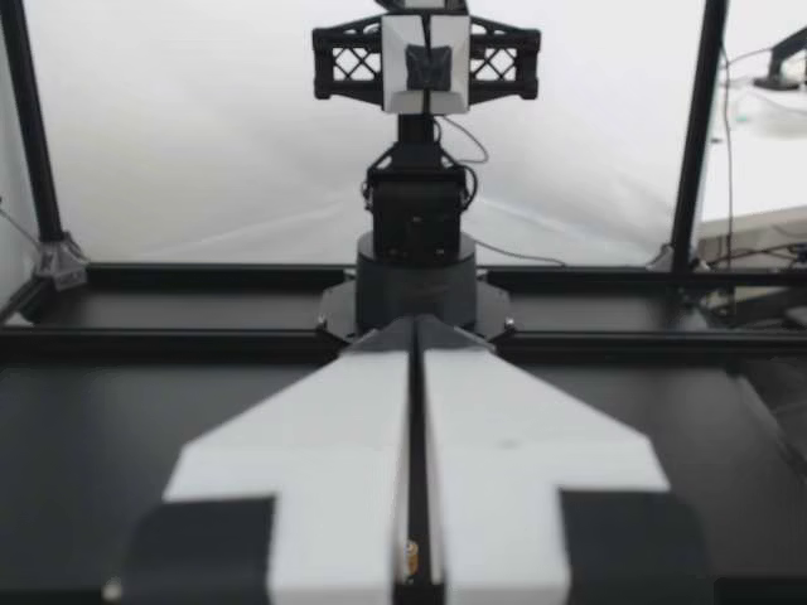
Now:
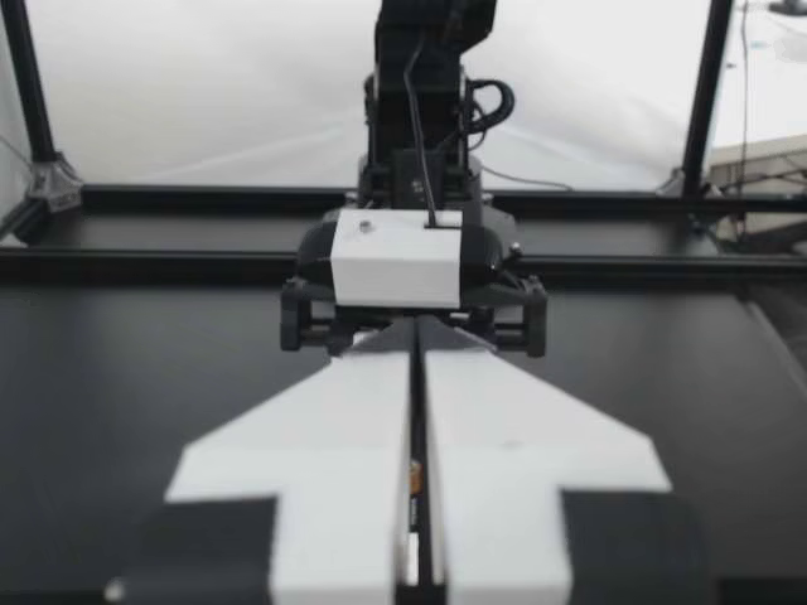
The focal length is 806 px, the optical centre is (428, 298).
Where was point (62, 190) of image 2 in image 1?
[68, 269]
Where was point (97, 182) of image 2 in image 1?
[103, 260]
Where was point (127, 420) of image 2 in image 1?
[129, 500]
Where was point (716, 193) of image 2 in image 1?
[705, 268]
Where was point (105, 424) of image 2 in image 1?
[107, 504]
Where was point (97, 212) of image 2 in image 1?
[103, 290]
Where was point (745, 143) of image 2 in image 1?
[731, 217]
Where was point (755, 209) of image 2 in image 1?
[744, 283]
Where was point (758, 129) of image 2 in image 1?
[741, 205]
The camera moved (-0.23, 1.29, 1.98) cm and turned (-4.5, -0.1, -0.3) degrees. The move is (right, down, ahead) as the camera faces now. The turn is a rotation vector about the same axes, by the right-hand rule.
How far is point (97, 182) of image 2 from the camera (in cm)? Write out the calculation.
Match in image 1: (103, 260)
Lens distortion: small
Corrected for the turn = (103, 260) rotated by (4.5, 0.1, 0.3) degrees = (103, 195)
Parallax in y = 195 - 182 = 13 px
Pixels from centre = 195 - 298 = -103 px
Depth = (focal length × move down - pixels from centre × move ahead) / parallax = (806 × 1.29 - (-103) × 1.98) / 13 = (1039.74 - (-203.94)) / 13 = 1243.68 / 13 = 95.7 cm
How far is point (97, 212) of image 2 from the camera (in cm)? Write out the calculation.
Match in image 1: (103, 290)
Lens distortion: small
Corrected for the turn = (103, 290) rotated by (4.5, 0.1, 0.3) degrees = (104, 225)
Parallax in y = 225 - 212 = 13 px
Pixels from centre = 225 - 298 = -73 px
Depth = (focal length × move down - pixels from centre × move ahead) / parallax = (806 × 1.29 - (-73) × 1.98) / 13 = (1039.74 - (-144.54)) / 13 = 1184.28 / 13 = 91.1 cm
